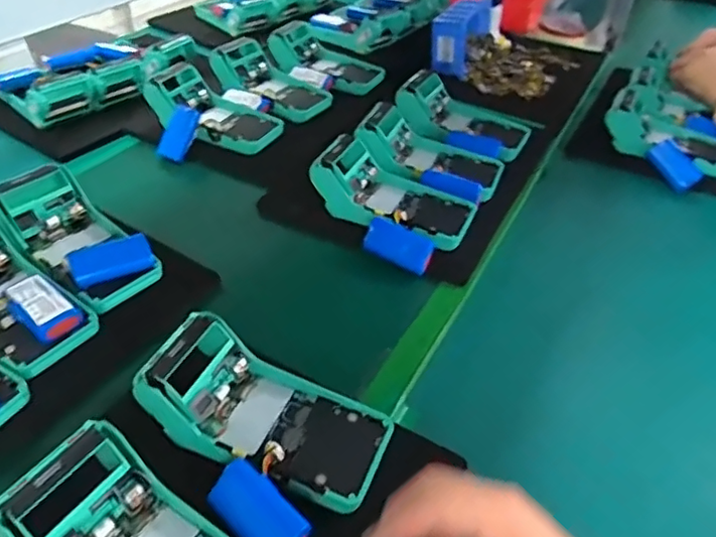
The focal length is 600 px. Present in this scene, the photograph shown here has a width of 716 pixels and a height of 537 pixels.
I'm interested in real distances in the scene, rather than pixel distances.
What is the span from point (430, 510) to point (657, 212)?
2.198 ft

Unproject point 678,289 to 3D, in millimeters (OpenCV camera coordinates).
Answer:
(478, 30, 894)

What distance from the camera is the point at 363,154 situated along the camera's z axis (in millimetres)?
666

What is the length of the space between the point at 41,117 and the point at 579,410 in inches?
38.04

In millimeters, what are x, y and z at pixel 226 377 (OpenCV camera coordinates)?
(-97, 79, 448)

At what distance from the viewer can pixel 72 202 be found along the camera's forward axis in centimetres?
58.9

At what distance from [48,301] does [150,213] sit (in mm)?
287

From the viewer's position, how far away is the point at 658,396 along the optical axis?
1000 millimetres

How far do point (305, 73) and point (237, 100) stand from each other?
0.120 metres

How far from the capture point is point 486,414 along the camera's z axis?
110.9cm

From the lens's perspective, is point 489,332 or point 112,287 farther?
point 489,332

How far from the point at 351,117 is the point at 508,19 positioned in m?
0.462

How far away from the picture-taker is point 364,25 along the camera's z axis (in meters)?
0.961

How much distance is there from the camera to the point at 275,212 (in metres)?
0.669

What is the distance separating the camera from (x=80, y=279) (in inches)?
20.51

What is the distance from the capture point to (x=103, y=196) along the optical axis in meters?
0.752

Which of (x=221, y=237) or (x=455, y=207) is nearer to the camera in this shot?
(x=455, y=207)

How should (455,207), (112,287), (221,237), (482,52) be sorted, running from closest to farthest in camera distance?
1. (112,287)
2. (455,207)
3. (221,237)
4. (482,52)

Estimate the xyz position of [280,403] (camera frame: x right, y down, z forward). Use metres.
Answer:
(-0.058, 0.100, 0.456)

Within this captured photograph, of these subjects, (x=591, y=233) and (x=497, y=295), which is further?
(x=497, y=295)

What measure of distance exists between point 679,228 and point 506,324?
329mm

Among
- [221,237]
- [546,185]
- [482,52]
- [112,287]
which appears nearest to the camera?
[112,287]

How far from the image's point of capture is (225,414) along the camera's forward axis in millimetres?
447
